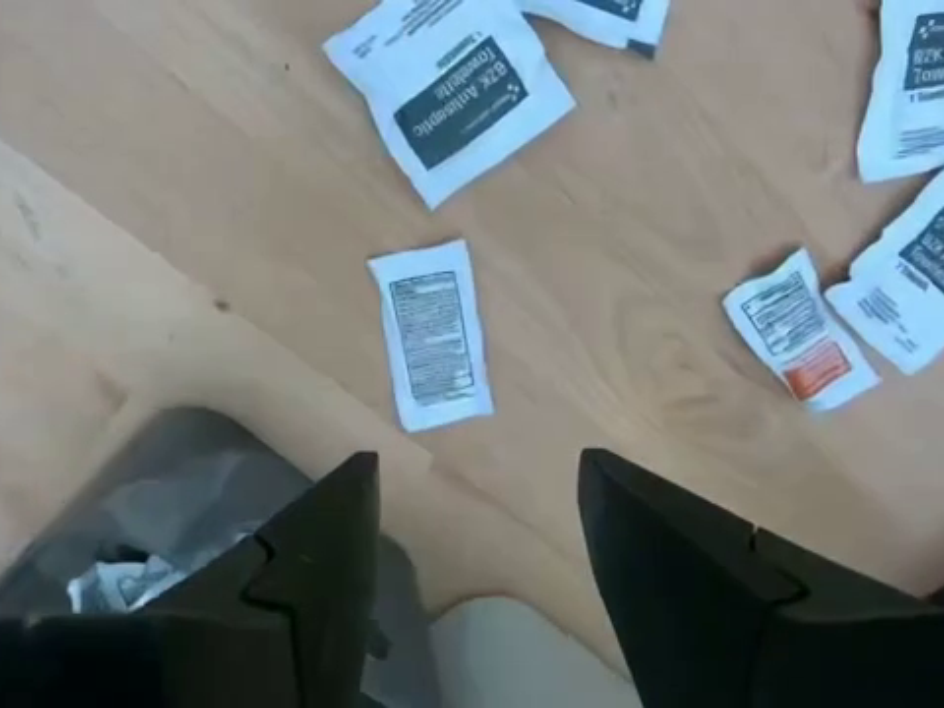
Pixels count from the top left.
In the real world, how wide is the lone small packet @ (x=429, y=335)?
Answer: 3.2cm
